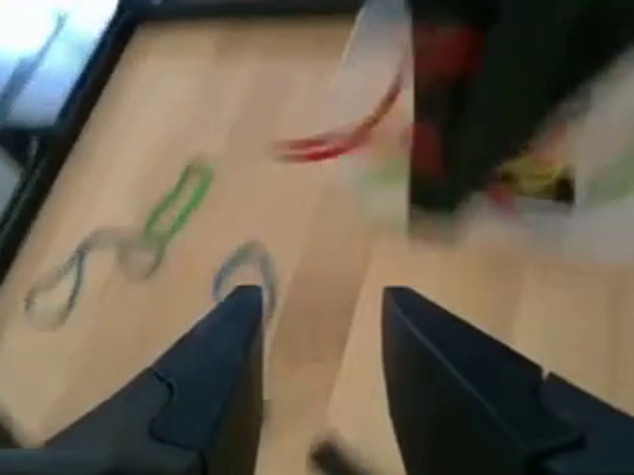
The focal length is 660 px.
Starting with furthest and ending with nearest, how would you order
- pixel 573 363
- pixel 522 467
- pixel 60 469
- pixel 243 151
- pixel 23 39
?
pixel 23 39 → pixel 243 151 → pixel 573 363 → pixel 522 467 → pixel 60 469

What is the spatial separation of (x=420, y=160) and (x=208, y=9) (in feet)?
1.541

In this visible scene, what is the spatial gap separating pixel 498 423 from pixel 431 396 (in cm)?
1.8

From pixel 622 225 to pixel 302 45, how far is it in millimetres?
286

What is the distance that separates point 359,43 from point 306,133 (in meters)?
0.095

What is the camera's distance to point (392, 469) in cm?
36.8

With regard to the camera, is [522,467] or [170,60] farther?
[170,60]

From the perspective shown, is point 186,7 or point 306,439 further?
point 186,7

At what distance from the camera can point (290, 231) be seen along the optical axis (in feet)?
1.513

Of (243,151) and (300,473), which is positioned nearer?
(300,473)

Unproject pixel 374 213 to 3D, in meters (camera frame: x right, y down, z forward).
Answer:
(0.037, -0.017, 0.450)

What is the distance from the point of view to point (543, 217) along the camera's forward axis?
1.360ft

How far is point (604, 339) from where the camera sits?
0.374 m

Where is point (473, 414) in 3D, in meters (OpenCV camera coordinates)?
(0.017, 0.019, 0.074)

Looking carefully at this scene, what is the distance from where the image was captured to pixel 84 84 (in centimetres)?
58.2

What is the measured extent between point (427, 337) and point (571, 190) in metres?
0.348

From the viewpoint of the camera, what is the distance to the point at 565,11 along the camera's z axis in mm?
163

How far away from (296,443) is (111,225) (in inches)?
9.13

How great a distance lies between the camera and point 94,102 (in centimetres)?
58.6

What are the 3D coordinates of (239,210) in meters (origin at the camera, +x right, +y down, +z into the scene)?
(-0.058, -0.020, 0.482)

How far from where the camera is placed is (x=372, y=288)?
0.424 meters

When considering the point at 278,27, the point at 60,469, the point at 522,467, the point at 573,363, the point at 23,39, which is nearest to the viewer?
the point at 60,469

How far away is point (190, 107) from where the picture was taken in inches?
21.74
